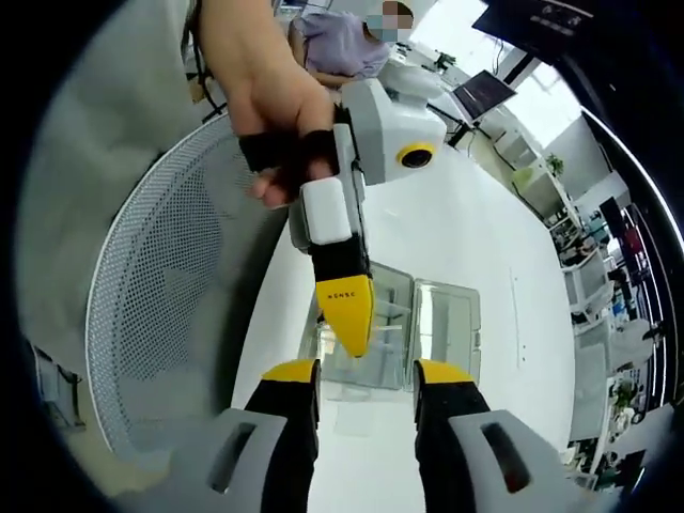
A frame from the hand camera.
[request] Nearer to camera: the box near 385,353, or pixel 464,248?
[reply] box near 385,353
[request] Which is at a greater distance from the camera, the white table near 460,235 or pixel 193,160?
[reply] white table near 460,235
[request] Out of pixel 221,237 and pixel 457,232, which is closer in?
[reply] pixel 221,237
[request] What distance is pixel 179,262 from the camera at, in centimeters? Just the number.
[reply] 17.3
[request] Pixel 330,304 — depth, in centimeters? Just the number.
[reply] 11.0
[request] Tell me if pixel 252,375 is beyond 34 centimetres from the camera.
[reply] No
